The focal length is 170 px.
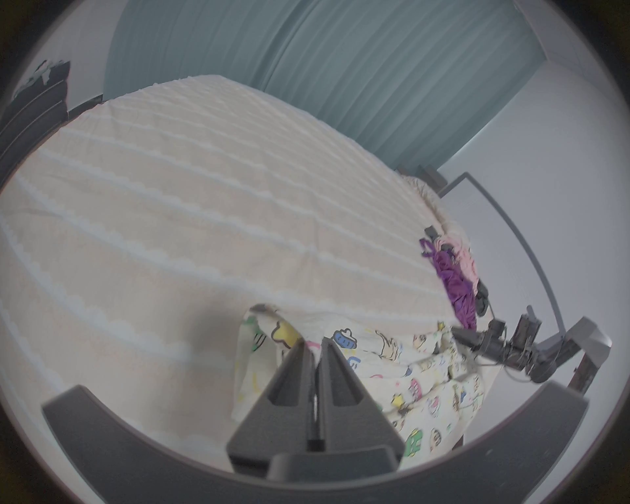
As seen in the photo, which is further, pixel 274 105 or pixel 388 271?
pixel 274 105

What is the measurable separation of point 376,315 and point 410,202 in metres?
0.788

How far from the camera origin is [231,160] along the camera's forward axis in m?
0.266

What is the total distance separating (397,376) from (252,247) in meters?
0.253

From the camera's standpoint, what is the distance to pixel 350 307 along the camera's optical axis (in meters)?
0.227

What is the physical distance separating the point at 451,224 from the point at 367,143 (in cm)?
91.4

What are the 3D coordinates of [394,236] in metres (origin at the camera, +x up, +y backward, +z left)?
(0.042, -0.441, -0.221)

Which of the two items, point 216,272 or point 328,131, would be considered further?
point 328,131

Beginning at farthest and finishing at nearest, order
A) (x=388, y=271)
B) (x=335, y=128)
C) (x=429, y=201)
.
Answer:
(x=335, y=128) → (x=429, y=201) → (x=388, y=271)

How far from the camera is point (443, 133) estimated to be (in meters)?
1.125

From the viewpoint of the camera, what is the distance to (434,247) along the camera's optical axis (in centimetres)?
61.3

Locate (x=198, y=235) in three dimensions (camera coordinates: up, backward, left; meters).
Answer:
(0.019, -0.169, 0.130)

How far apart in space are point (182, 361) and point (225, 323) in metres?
0.051

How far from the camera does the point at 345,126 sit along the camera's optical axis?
1.126 metres

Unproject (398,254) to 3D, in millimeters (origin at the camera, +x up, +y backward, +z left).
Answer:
(-6, -396, -208)

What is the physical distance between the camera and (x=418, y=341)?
0.251m

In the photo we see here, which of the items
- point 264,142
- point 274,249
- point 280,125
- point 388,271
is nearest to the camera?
point 274,249

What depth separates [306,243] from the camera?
24.9cm

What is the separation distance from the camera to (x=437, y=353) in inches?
10.02

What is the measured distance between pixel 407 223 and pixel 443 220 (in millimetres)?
575

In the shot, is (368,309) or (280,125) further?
(280,125)

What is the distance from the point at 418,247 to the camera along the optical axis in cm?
50.9

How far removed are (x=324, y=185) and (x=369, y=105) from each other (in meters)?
1.182
